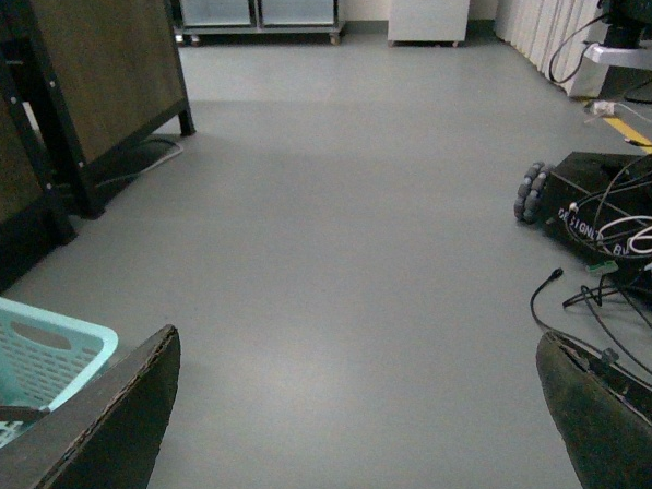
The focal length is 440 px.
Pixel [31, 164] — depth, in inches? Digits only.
37.3

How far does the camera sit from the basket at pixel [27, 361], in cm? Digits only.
60.7

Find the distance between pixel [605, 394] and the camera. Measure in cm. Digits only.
7.8

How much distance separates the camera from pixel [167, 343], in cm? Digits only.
9.0

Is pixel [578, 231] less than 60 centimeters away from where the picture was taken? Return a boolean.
False

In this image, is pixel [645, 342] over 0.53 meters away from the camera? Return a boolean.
True

